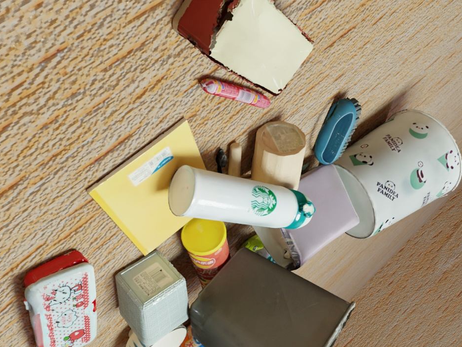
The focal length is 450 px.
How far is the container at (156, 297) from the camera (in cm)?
71.3
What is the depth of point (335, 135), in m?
0.828
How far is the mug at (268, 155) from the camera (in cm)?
72.3
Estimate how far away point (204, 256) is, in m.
0.769
